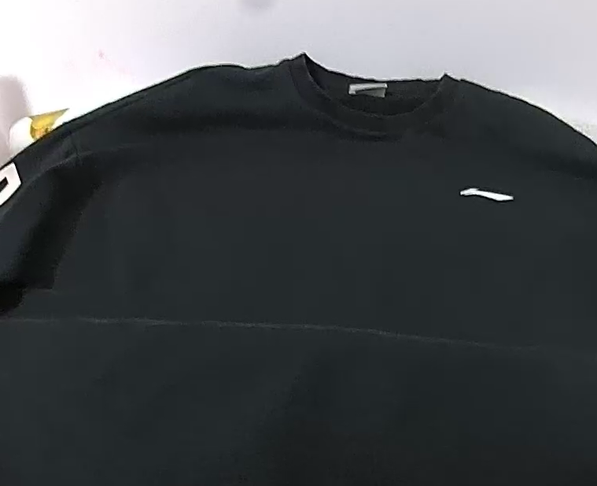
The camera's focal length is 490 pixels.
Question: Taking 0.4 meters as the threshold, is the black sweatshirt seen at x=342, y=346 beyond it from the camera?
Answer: No

